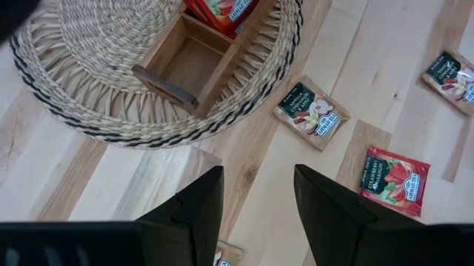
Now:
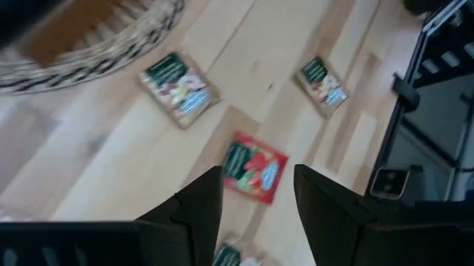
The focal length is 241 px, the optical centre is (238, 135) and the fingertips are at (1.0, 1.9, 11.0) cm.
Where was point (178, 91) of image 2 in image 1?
[311, 118]
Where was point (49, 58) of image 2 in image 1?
[207, 109]
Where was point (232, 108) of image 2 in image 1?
[360, 124]
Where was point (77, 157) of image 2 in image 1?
[238, 186]
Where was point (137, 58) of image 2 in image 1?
[270, 95]
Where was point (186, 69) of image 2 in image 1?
[312, 95]
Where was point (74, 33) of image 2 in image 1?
[221, 84]
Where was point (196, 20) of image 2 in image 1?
[312, 48]
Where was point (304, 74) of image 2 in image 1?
[432, 74]
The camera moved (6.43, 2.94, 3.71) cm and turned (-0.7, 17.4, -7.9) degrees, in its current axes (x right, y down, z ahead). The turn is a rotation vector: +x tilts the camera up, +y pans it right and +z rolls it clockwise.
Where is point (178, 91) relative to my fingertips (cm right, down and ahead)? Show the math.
Same point in image 1: (311, 118)
Lens distortion: small
Without the rotation = (311, 118) rotated by (0.7, -17.4, 7.9) degrees = (238, 121)
Parallax in x = 238 − 178 = 60 px
Pixels from centre = 238 − 238 = 0 px
Depth = (focal length × move right − pixels from centre × move ahead) ÷ parallax = (241 × 6.43 − 0 × 3.71) ÷ 60 = (1549.63 − 0) ÷ 60 = 1549.63 ÷ 60 = 25.8 cm
Right of the camera = (x − centre x) × depth ÷ focal length = (178 − 238) × 25.8 ÷ 241 = -6.4 cm
Down from the camera = (y − centre y) × depth ÷ focal length = (91 − 135) × 25.8 ÷ 241 = -4.7 cm
From the fingertips = (right, down, depth) − fingertips = (-6.4, -4.7, 25.8) − (1.0, 1.9, 11.0) = (-7.4, -6.6, 14.8) cm
Between the fingers? no
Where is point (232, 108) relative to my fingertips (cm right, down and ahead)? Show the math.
Same point in image 1: (360, 124)
Lens distortion: small
Without the rotation = (360, 124) rotated by (0.7, -17.4, 7.9) degrees = (279, 133)
Parallax in x = 279 − 232 = 47 px
Pixels from centre = 279 − 238 = 41 px
Depth = (focal length × move right − pixels from centre × move ahead) ÷ parallax = (241 × 6.43 − 41 × 3.71) ÷ 47 = (1549.63 − 152.11) ÷ 47 = 1397.52 ÷ 47 = 29.7 cm
Right of the camera = (x − centre x) × depth ÷ focal length = (232 − 238) × 29.7 ÷ 241 = -0.7 cm
Down from the camera = (y − centre y) × depth ÷ focal length = (108 − 135) × 29.7 ÷ 241 = -3.3 cm
From the fingertips = (right, down, depth) − fingertips = (-0.7, -3.3, 29.7) − (1.0, 1.9, 11.0) = (-1.7, -5.2, 18.7) cm
Between the fingers? no
